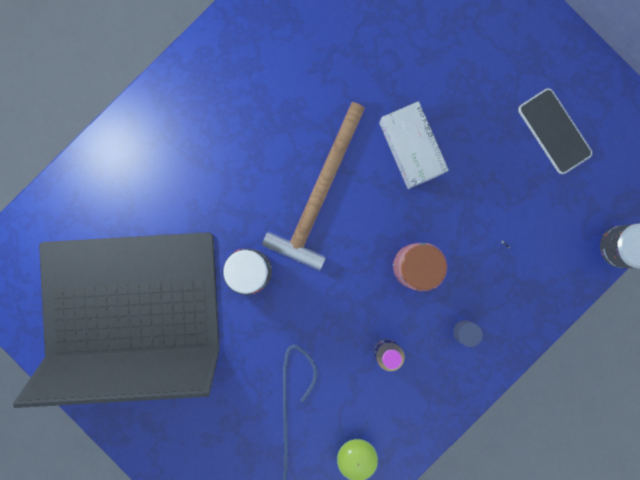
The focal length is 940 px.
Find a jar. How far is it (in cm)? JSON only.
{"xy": [420, 266], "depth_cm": 151.6}
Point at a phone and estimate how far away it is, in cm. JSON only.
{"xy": [555, 131], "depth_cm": 164.9}
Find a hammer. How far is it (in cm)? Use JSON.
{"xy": [317, 198], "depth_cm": 163.0}
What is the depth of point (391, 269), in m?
1.654
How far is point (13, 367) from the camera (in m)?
2.304
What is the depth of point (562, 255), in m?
1.654
